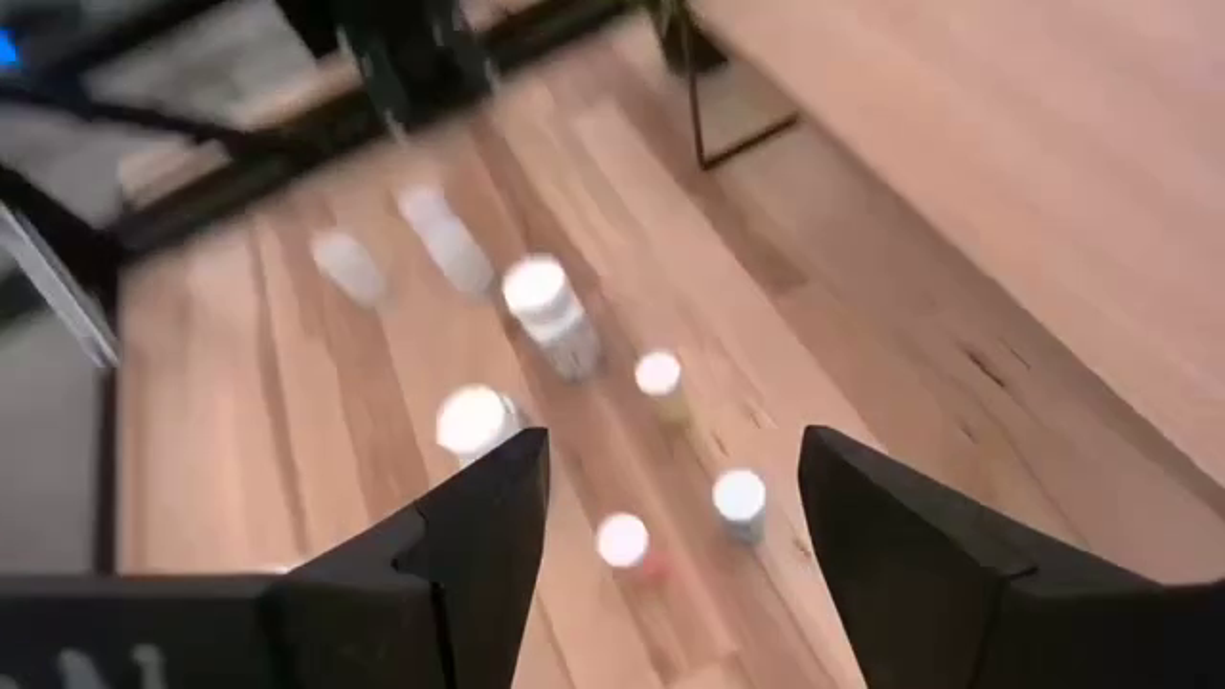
Query: Does the pale round cap near (623, 538) measure less than 0.049 m from side to side? Format: JSON
Result: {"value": true}
Query: Which is nearer in depth, the small white-capped bottle near (542, 299) or the pale round cap near (623, 538)? Format: JSON
Result: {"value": "pale round cap"}
Query: Tell me the width of the small white-capped bottle near (542, 299) in the real world. I need it in m. Format: JSON
Result: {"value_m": 0.037}
